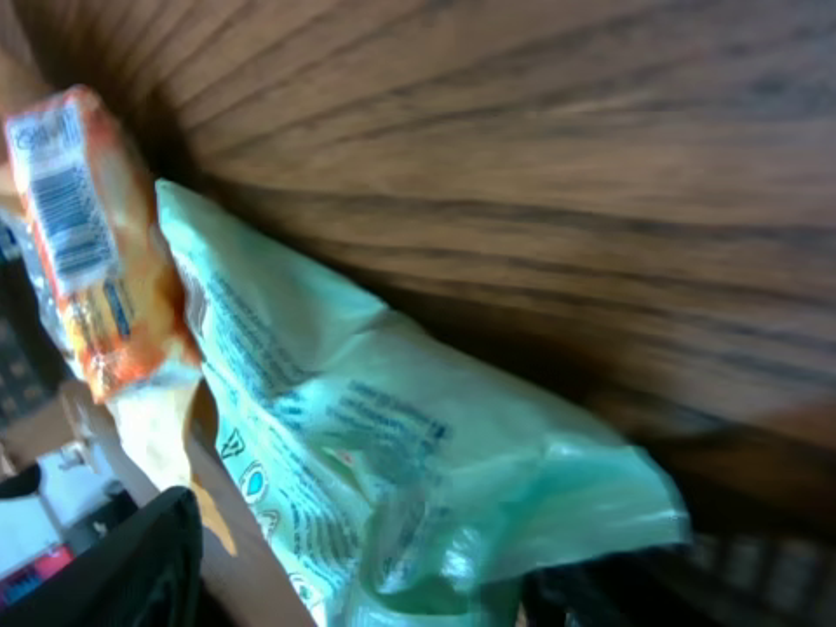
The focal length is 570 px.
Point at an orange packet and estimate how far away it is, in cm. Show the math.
Pixel: (80, 176)
Opposite edges: (55, 96), (149, 378)
Span in pixels = sqrt((149 - 55)^2 + (378 - 96)^2) = 297 px
Real span ≈ 7.2 cm
Distance = focal length * real span / span in pixels = 570 * 7.2 / 297 = 13.8 cm
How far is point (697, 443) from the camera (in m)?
0.068
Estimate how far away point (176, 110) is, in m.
0.146
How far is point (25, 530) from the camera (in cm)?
330.3
